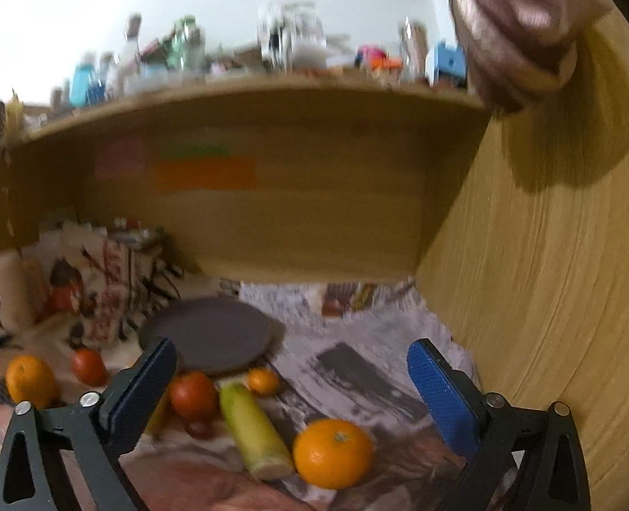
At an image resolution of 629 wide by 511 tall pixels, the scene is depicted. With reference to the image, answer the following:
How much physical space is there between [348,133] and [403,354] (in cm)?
37.3

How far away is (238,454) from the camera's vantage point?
191 mm

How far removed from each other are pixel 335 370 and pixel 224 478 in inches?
7.82

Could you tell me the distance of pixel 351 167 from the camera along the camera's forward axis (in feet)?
1.556

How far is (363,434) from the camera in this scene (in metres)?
0.182

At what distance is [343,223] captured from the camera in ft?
1.657

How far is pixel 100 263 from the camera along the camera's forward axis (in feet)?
1.264

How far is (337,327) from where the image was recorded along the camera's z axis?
17.37 inches

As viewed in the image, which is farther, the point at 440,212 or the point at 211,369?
the point at 440,212

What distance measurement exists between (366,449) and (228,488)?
0.113 m

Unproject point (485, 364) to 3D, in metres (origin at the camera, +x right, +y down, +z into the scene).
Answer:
(0.197, 0.120, 0.254)

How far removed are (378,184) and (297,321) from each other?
0.921 ft

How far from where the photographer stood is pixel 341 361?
1.139 feet

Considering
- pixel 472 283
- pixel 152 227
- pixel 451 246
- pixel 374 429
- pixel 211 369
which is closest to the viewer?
pixel 374 429

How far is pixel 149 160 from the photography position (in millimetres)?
463

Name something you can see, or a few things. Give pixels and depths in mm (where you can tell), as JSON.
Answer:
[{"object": "wooden side panel", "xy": [545, 282]}, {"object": "tomato", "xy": [194, 393], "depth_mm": 216}, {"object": "plate", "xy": [209, 333], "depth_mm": 373}]

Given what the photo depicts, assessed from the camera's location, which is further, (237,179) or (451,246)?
(237,179)

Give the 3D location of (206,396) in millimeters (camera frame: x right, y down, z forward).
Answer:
(-100, 133, 223)
